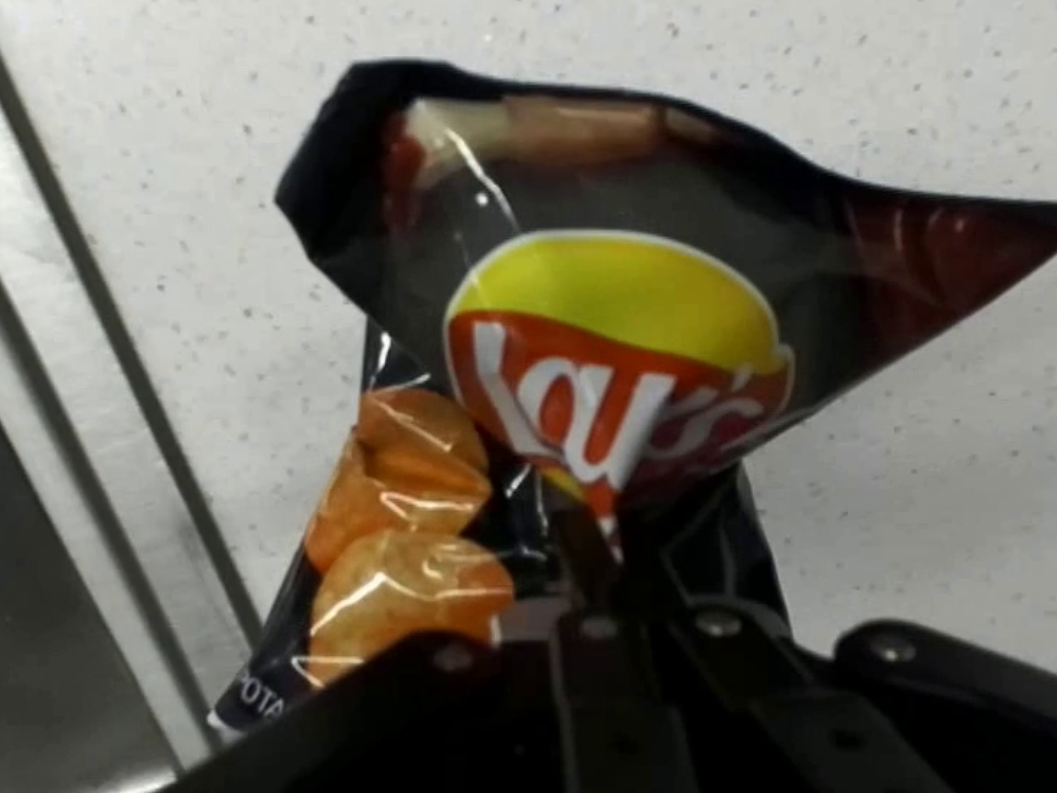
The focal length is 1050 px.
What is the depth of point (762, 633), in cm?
12.2
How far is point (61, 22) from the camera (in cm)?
30.0
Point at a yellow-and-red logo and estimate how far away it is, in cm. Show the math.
Location: (619, 356)
Endpoints: (531, 457), (700, 251)
Span in pixels = sqrt((700 - 531)**2 + (457 - 251)**2) = 266 px
Actual span ~ 3.7 cm
Distance from the camera = focal length * actual span / span in pixels = 1050 * 3.7 / 266 = 14.6 cm
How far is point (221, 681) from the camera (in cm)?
36.0
